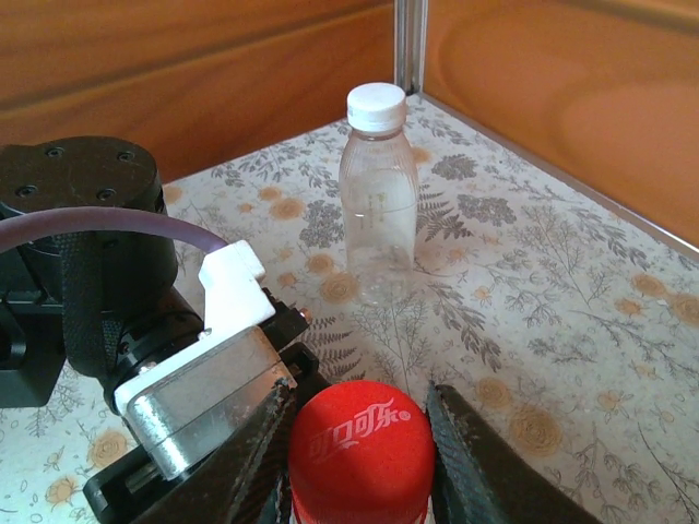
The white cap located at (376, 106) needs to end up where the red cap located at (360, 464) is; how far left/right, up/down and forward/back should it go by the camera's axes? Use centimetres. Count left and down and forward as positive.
[+1.4, +14.0, -19.8]
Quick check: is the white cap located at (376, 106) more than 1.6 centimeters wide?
yep
